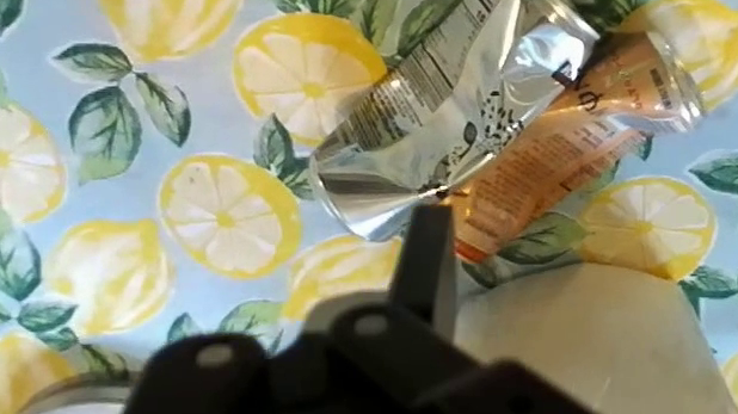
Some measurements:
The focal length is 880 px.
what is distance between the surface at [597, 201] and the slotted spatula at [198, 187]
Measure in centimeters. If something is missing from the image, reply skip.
skip
Give the pixel coordinates of a crushed silver can. If something is missing from the image, reply skip.
[449, 107]
